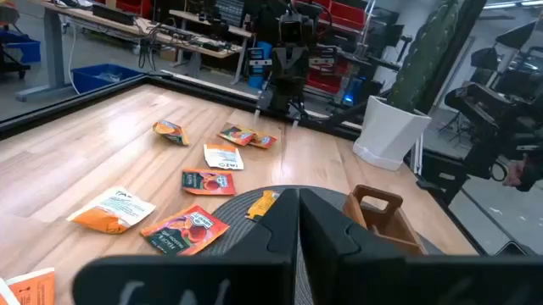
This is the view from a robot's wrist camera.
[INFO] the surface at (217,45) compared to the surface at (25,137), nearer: The surface at (25,137)
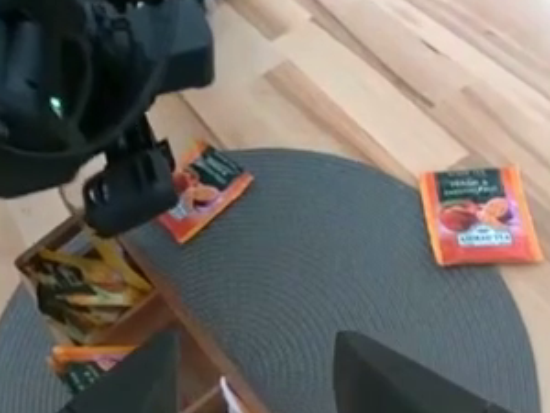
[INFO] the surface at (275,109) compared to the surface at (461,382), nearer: The surface at (461,382)
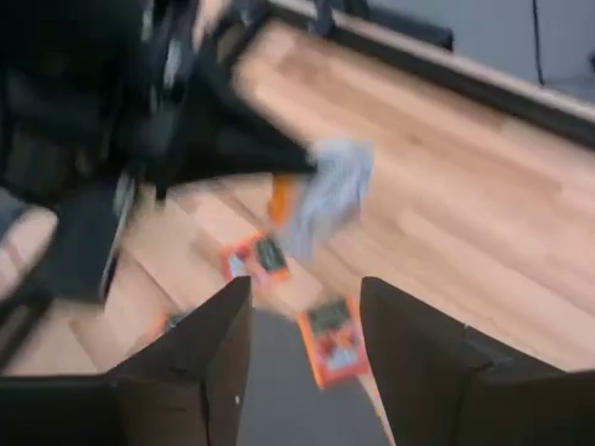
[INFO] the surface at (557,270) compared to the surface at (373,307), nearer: The surface at (373,307)
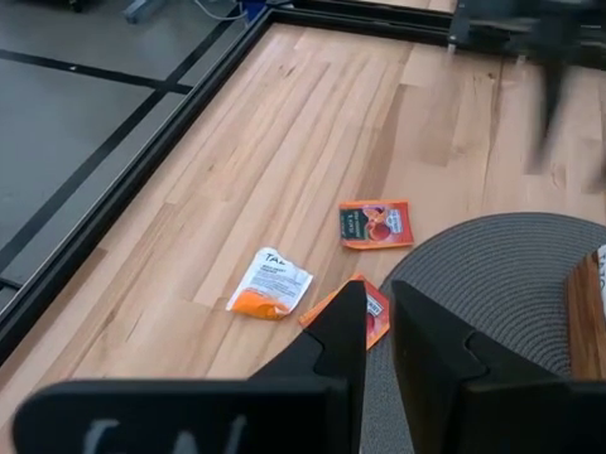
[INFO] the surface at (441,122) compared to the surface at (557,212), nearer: The surface at (557,212)
